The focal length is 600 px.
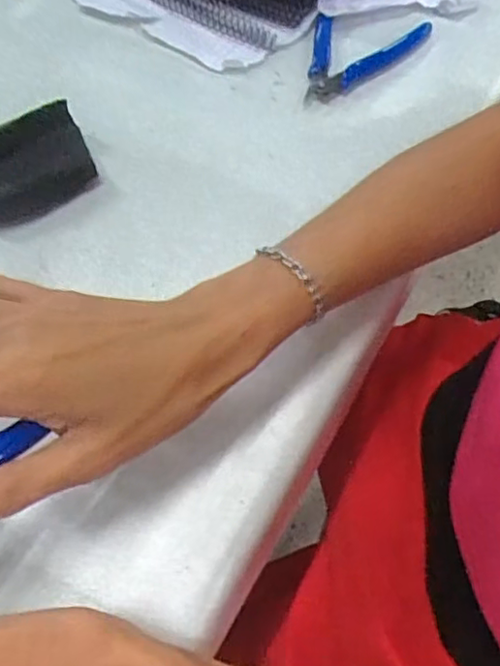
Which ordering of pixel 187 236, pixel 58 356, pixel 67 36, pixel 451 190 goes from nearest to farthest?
pixel 58 356 < pixel 451 190 < pixel 187 236 < pixel 67 36

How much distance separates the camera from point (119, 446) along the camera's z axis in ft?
0.83

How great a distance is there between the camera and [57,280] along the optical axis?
38.3 cm

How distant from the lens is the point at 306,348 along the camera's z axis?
0.35m

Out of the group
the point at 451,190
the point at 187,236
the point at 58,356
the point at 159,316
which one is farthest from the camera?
the point at 187,236

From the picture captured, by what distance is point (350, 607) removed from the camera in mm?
479

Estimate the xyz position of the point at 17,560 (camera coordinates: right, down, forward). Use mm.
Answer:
(-116, 113, 313)

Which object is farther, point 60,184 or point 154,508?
point 60,184

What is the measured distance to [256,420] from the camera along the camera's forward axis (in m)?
0.34

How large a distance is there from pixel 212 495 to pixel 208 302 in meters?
0.11

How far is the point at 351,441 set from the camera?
527mm

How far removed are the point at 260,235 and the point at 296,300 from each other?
0.11 m

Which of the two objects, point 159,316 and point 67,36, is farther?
point 67,36

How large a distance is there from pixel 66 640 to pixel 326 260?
188mm

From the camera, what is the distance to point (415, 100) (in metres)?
0.43

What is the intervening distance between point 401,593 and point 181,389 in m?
0.30

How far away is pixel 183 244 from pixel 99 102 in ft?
0.46

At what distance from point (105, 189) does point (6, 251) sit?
2.96 inches

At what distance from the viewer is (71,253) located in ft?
1.27

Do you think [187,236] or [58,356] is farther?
[187,236]

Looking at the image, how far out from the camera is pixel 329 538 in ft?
1.68

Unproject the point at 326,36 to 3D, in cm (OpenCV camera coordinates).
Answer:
(5.9, -23.2, 45.5)

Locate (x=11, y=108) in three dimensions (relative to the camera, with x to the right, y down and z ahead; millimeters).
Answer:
(-177, -166, 442)
